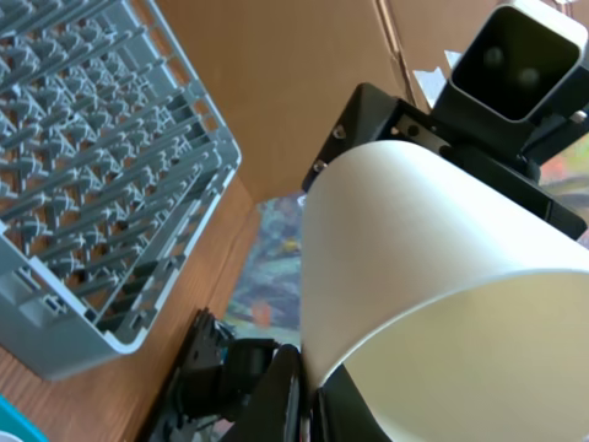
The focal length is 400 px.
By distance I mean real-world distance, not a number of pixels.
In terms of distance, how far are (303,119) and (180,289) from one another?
455mm

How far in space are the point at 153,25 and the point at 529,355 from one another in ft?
2.422

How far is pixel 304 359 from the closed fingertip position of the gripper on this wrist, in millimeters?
13

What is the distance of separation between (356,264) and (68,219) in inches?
19.81

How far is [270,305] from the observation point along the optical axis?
118.7cm

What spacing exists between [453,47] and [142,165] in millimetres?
622

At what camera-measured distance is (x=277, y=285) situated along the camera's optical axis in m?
1.145

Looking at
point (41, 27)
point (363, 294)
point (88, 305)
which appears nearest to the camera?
point (363, 294)

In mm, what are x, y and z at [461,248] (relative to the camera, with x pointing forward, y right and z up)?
(71, 30, -5)

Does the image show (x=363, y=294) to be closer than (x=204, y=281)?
Yes

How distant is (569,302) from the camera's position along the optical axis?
0.096 m

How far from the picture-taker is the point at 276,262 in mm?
1098

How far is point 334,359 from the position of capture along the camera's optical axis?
7.1 cm

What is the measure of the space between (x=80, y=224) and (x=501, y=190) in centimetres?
46.5

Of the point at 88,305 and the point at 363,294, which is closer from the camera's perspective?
the point at 363,294

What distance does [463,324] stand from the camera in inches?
4.86

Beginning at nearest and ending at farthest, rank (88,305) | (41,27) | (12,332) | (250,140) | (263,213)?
(12,332) → (88,305) → (41,27) → (250,140) → (263,213)

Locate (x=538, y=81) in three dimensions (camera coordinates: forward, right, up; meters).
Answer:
(0.173, 0.109, 0.062)

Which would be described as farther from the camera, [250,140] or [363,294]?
[250,140]

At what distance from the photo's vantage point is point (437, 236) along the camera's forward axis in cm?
7.7

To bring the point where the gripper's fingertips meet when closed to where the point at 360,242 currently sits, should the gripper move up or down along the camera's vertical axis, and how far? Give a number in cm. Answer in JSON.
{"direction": "up", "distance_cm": 2.9}

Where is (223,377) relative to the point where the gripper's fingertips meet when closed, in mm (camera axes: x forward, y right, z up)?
(390, -88, -156)

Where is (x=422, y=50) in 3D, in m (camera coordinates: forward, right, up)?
(0.782, 0.255, 0.338)

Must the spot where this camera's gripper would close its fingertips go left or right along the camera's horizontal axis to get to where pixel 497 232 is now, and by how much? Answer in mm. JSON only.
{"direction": "right", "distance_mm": 36}

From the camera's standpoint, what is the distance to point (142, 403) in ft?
1.682

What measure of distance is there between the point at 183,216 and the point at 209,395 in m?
0.265

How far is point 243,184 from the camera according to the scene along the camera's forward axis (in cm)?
98.4
